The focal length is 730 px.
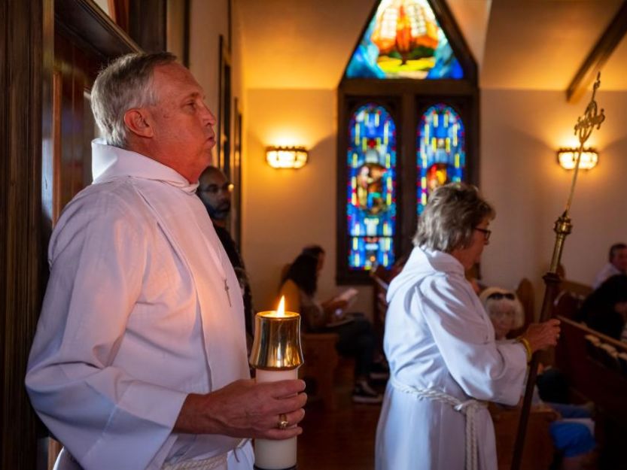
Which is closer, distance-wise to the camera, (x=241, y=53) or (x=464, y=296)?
(x=464, y=296)

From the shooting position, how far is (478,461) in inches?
90.9

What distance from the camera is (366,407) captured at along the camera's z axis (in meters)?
5.72

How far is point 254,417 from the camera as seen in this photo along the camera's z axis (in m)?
1.14

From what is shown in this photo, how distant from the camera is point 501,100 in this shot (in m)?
8.34

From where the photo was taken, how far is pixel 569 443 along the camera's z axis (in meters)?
3.50

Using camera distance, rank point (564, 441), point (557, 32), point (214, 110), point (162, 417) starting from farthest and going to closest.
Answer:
point (557, 32)
point (214, 110)
point (564, 441)
point (162, 417)

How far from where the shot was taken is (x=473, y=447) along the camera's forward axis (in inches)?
90.7

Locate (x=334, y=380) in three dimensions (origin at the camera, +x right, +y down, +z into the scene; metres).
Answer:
(0.20, 1.38, 6.91)

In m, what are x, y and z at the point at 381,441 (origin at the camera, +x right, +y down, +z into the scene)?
(0.23, 0.70, 2.47)

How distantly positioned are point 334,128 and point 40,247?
7061 mm

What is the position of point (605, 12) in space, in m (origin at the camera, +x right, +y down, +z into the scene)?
(2.92, -2.22, 7.17)

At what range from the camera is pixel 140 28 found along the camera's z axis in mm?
3019

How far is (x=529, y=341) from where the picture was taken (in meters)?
2.34

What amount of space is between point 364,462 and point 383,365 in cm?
275

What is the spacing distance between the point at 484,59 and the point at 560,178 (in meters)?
1.67

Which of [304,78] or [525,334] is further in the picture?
[304,78]

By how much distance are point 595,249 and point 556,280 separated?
651cm

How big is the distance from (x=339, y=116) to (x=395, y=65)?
93cm

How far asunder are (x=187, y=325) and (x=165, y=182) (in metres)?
0.29

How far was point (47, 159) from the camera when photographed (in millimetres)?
1437

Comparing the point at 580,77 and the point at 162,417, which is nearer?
the point at 162,417

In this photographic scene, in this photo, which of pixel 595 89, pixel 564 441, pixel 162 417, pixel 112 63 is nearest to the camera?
pixel 162 417
